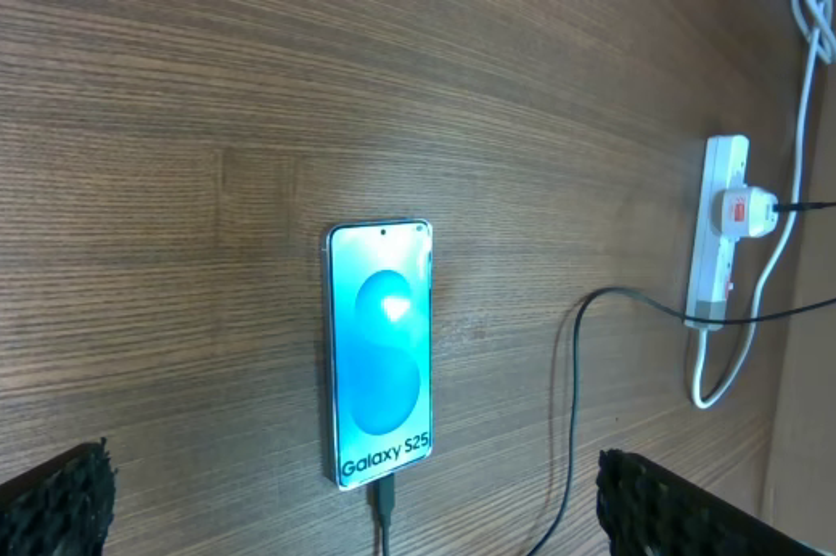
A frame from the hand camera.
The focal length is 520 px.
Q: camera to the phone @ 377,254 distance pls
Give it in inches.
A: 10.9
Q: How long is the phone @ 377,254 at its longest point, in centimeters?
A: 14.4
